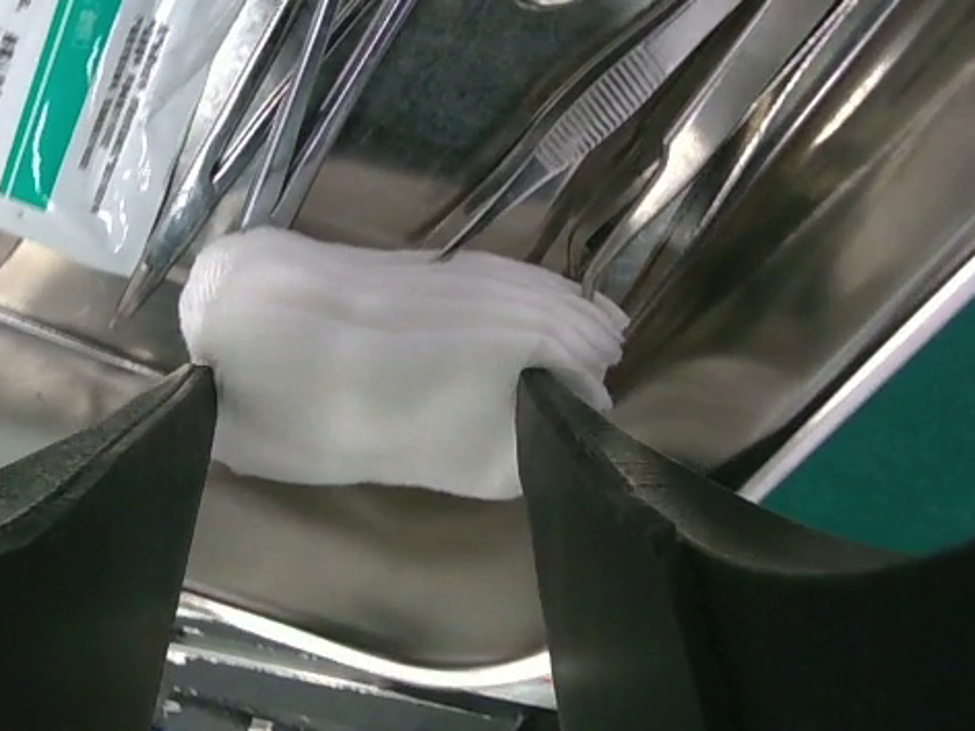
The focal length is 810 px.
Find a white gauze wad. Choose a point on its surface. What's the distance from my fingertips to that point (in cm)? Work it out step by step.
Where the fingertips would meet: pixel (362, 393), depth ≈ 14.9 cm
White gauze wad: pixel (383, 345), depth ≈ 13.8 cm
Forward = object depth - fingertip depth = 13.8 - 14.9 = -1.1 cm
Right of the fingertips ≈ 0.4 cm
Down from the fingertips ≈ -1.0 cm
Total distance = sqrt(forward^2 + right^2 + down^2) = sqrt((-1.1)^2 + 0.4^2 + (-1.0)^2) = 1.5 cm
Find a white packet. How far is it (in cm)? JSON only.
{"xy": [52, 5], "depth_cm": 11.9}
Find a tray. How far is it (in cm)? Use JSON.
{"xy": [360, 562], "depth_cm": 15.4}
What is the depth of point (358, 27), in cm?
12.7
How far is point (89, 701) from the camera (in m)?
0.09
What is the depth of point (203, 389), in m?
0.14
